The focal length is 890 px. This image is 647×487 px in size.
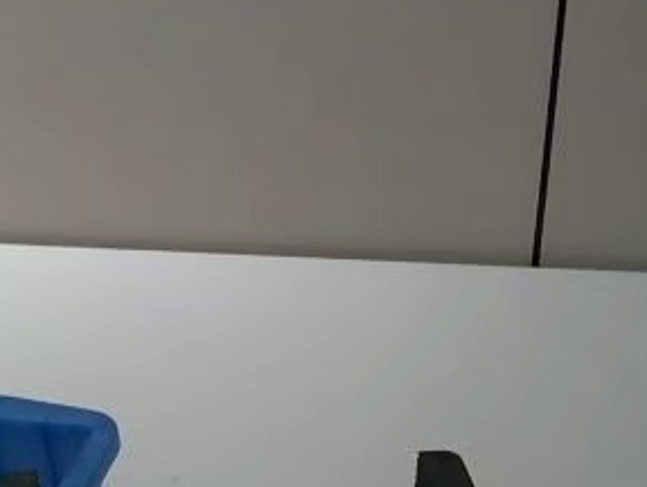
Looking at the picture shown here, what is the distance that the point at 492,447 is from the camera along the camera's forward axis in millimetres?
415

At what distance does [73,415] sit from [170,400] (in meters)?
0.130

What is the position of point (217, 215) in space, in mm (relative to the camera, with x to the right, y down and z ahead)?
(-70, -18, 580)

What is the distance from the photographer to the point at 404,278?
55.0 cm

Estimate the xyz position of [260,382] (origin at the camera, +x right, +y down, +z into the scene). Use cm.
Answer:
(-3.3, 7.2, 45.7)

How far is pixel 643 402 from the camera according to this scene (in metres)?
0.445

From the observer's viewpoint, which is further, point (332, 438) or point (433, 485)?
point (332, 438)

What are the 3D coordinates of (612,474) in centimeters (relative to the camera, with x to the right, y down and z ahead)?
(12.3, 10.0, 40.0)

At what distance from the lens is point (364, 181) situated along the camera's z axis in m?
0.558

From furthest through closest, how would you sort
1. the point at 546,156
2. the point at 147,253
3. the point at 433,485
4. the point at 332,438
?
the point at 147,253 > the point at 546,156 > the point at 332,438 > the point at 433,485

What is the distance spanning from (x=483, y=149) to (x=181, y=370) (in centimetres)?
22.1

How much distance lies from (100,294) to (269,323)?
11.2 centimetres

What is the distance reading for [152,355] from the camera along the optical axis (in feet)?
1.567

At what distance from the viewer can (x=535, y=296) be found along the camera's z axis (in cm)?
53.0

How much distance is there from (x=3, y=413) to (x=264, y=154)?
0.918ft

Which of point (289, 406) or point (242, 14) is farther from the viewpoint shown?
point (242, 14)

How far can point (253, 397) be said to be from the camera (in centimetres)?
44.6

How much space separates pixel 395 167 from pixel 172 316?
16.3 cm

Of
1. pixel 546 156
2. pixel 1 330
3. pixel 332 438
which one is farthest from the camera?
pixel 546 156

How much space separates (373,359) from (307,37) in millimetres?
190

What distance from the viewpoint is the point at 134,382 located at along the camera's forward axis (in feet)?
1.498

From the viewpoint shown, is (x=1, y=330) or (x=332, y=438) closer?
(x=332, y=438)

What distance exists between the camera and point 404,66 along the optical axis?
52.3 cm
